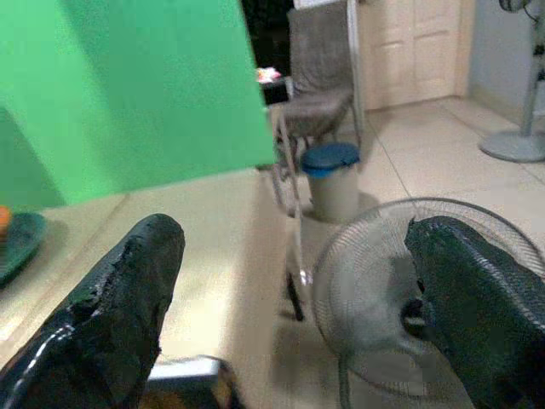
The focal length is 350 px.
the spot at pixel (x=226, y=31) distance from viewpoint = 0.44 meters
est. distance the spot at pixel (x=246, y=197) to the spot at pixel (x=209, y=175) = 0.12 meters
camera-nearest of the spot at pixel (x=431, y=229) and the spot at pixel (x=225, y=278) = the spot at pixel (x=431, y=229)
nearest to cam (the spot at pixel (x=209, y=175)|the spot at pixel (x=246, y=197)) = the spot at pixel (x=246, y=197)
